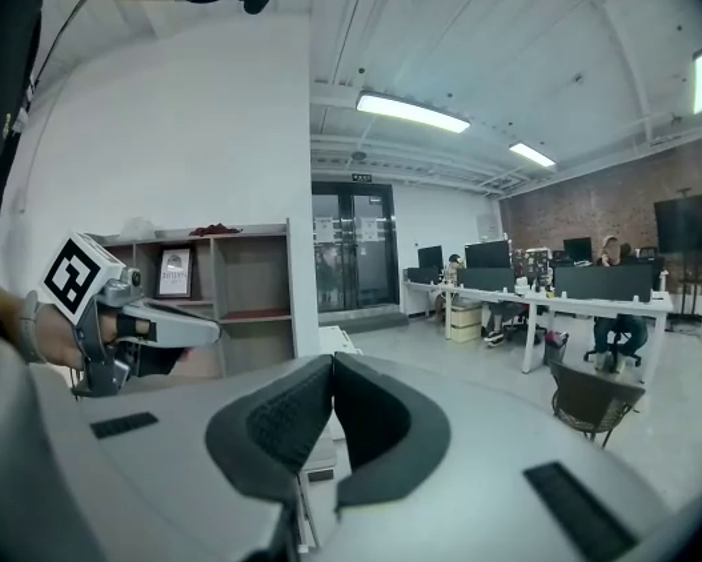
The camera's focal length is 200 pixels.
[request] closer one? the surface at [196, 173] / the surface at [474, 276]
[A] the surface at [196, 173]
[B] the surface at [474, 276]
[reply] A
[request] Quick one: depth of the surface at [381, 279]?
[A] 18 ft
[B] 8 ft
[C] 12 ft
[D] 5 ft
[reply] C
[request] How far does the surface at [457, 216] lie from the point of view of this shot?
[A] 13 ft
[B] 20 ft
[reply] A
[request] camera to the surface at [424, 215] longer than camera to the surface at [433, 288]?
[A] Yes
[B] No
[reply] A
